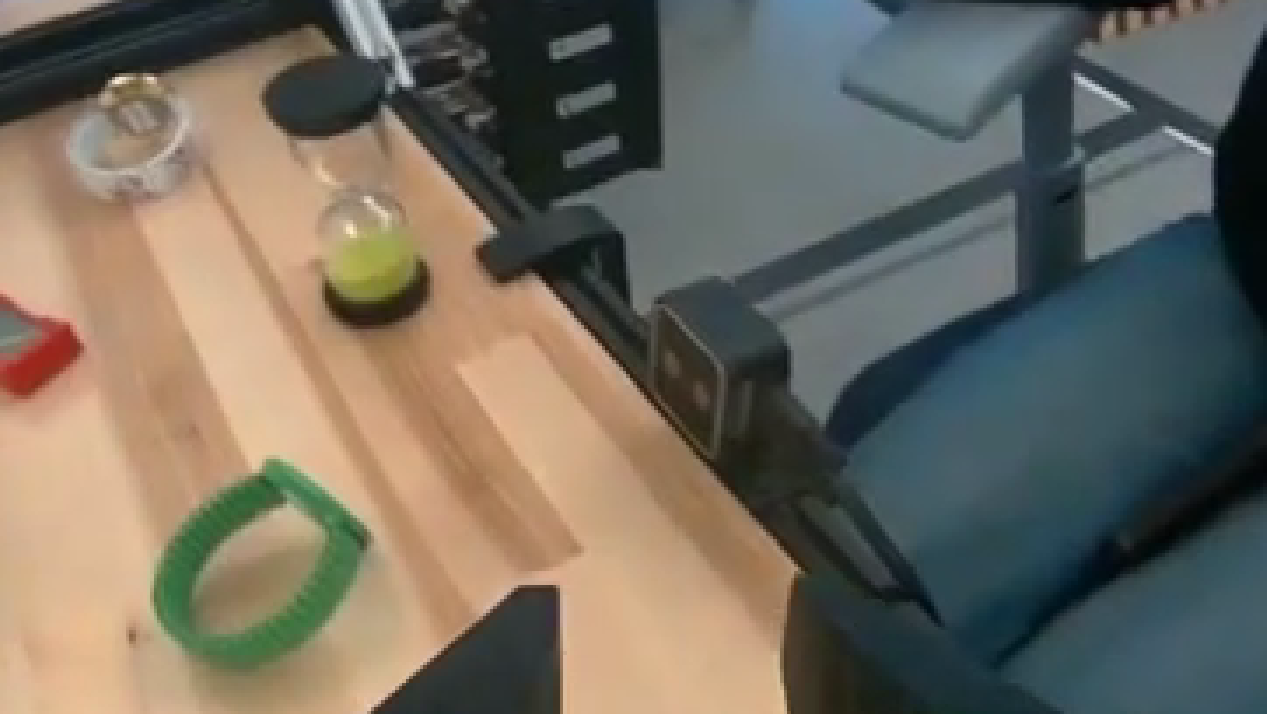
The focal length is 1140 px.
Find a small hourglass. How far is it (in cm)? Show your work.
Position in the image: (330, 89)
Edges: (319, 61), (374, 322)
Size in the image = √((374 - 319)² + (322 - 61)²) = 267 px
Real size ≈ 10.5 cm
Distance from the camera = focal length · real size / size in the image = 1140 · 10.5 / 267 = 44.8 cm
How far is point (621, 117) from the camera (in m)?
0.809
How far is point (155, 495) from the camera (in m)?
0.418
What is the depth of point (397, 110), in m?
0.600
